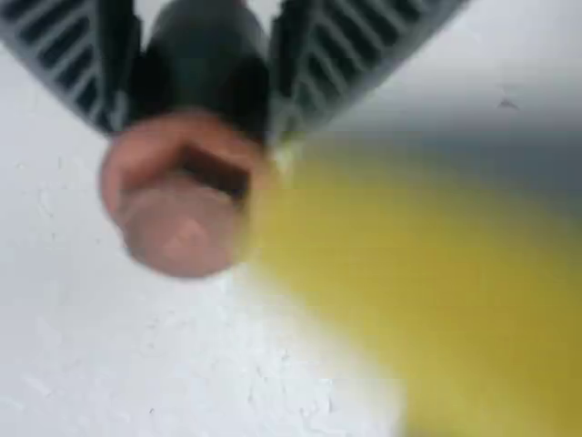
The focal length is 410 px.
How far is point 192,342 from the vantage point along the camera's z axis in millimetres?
233

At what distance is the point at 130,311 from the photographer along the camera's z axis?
0.800 feet

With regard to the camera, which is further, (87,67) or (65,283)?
(65,283)

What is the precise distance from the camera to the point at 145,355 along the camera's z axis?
0.751 ft

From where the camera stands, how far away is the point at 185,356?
22.8cm

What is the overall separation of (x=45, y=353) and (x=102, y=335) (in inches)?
1.23

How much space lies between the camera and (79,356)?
22.9cm

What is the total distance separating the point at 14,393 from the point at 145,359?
70 millimetres

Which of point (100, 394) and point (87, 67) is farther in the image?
point (100, 394)

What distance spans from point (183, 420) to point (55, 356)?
0.270 ft

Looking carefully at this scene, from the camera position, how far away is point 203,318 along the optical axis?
9.51 inches

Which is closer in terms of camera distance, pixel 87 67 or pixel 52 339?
pixel 87 67

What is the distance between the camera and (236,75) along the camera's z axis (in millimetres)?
115

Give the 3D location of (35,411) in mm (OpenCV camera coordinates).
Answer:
(-129, 103, 213)

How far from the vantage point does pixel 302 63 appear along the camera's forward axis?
10.0 centimetres

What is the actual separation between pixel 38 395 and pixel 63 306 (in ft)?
0.164

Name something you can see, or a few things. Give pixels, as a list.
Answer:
- black sleeve (201, 55)
- copper bolt (177, 228)

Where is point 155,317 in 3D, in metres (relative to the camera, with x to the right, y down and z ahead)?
(-0.076, 0.061, 0.242)
